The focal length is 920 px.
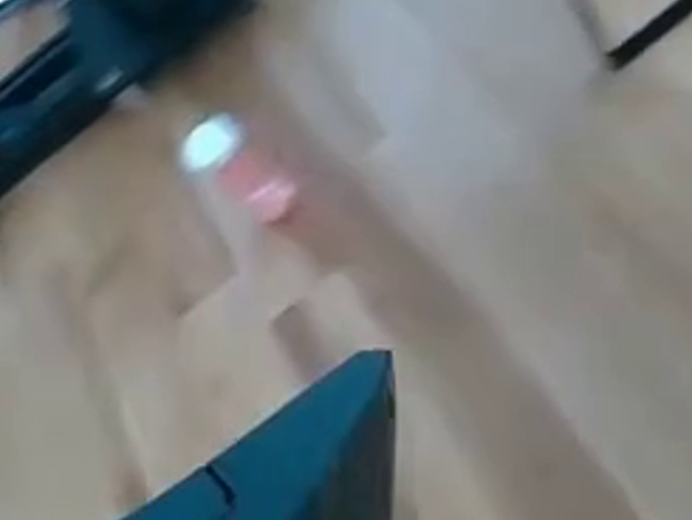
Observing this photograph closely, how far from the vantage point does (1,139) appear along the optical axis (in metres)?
0.586

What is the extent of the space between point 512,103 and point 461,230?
0.070m

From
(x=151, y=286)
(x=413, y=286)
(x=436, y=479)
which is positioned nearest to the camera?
(x=436, y=479)

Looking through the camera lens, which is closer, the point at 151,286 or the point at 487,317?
the point at 487,317

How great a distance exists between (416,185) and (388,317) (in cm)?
6.9

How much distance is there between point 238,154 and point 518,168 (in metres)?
0.140

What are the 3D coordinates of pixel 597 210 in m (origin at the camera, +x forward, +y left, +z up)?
(0.383, -0.109, 0.021)

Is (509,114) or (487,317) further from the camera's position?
(509,114)

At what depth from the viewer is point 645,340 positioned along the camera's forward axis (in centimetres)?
34.7

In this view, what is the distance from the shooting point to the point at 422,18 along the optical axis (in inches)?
19.29

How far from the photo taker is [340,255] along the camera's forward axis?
0.445 m

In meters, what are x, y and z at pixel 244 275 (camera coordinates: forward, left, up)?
(0.470, 0.048, -0.007)

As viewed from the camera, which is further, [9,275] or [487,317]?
[9,275]

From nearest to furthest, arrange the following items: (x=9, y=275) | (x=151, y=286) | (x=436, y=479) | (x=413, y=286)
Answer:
(x=436, y=479), (x=413, y=286), (x=151, y=286), (x=9, y=275)

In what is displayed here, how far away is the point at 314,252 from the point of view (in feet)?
1.488

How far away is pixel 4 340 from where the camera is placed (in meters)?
0.538

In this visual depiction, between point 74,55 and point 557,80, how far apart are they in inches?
13.17

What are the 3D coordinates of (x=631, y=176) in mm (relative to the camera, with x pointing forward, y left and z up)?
(382, -124, 36)

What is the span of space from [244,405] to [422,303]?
9.6cm

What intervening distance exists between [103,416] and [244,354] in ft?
0.272

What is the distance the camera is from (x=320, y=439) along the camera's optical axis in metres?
0.081

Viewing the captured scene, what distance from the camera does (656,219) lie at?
36.7 cm

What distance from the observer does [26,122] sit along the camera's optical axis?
58.7cm
